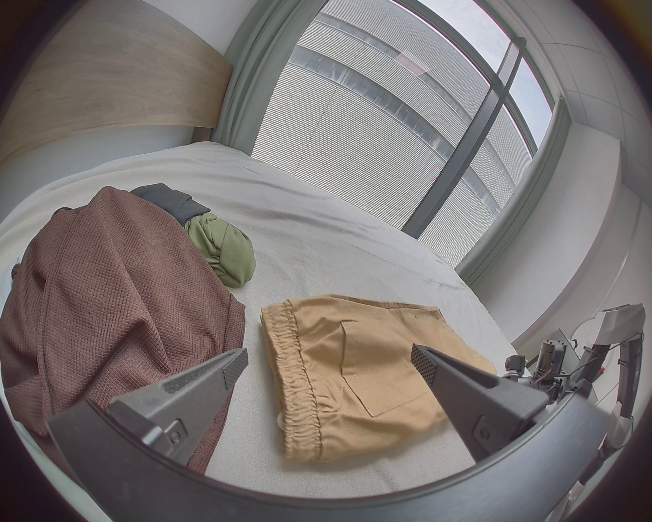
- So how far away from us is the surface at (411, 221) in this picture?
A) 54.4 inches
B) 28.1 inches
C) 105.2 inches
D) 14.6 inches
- A
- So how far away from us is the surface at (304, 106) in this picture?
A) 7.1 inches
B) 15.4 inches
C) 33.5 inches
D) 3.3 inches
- C
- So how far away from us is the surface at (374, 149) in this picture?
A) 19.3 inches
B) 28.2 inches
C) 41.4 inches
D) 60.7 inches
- C
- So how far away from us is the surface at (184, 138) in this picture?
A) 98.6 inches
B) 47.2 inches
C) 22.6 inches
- C
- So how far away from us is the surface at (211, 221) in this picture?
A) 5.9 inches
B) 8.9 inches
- B
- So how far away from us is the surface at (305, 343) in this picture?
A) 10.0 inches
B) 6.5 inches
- B
